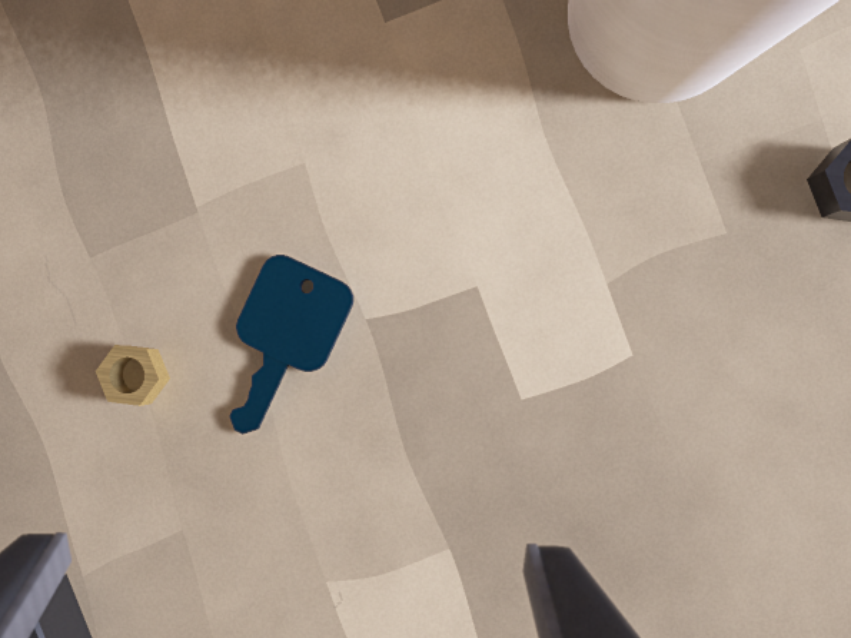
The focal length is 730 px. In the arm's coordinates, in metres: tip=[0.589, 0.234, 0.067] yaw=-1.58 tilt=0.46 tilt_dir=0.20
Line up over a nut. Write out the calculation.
Nut: pixel (116, 381)
Where the gripper would land: (377, 449)
Gap right in the image ≈ -0.075 m
Gap up in the image ≈ 0.017 m
Image right, in the arm's axes = (cos(yaw), sin(yaw)) = (cos(-1.58), sin(-1.58)) = (-0.009, -1.000)
Image up, in the arm's axes = (-sin(yaw), cos(yaw)) = (1.000, -0.009)
Move = gap right * image right + gap up * image up = -0.075 * (-0.009, -1.000) + 0.017 * (1.000, -0.009) = (0.018, 0.075) m
Target = tip + move = (0.589, 0.234) + (0.018, 0.075) = (0.607, 0.309) m
Length of the move = sqrt(0.018^2 + 0.075^2) = 0.077 m
Lined up already (within 0.02 m)? 0.077 >= 0.02, so no
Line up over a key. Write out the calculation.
Key: pixel (288, 329)
Where the gripper would land: (377, 449)
Gap right in the image ≈ -0.026 m
Gap up in the image ≈ 0.033 m
Image right, in the arm's axes = (cos(yaw), sin(yaw)) = (cos(-1.58), sin(-1.58)) = (-0.009, -1.000)
Image up, in the arm's axes = (-sin(yaw), cos(yaw)) = (1.000, -0.009)
Move = gap right * image right + gap up * image up = -0.026 * (-0.009, -1.000) + 0.033 * (1.000, -0.009) = (0.033, 0.026) m
Target = tip + move = (0.589, 0.234) + (0.033, 0.026) = (0.622, 0.260) m
Length of the move = sqrt(0.033^2 + 0.026^2) = 0.042 m
Lined up already (within 0.02 m)? 0.042 >= 0.02, so no
